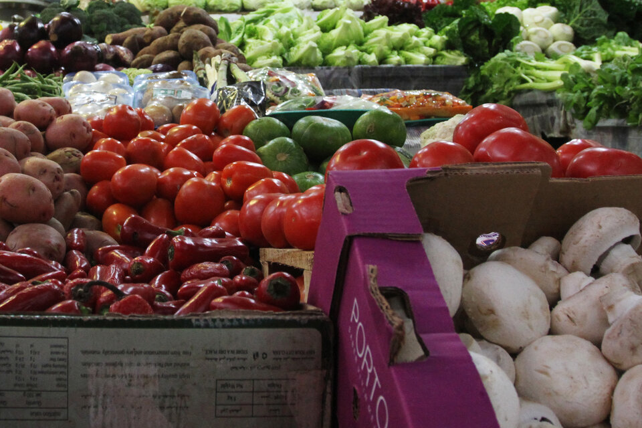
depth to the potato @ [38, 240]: 0.922 m
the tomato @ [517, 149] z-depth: 0.790 m
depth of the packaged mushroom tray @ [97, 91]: 1.747 m
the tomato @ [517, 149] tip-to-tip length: 0.075 m
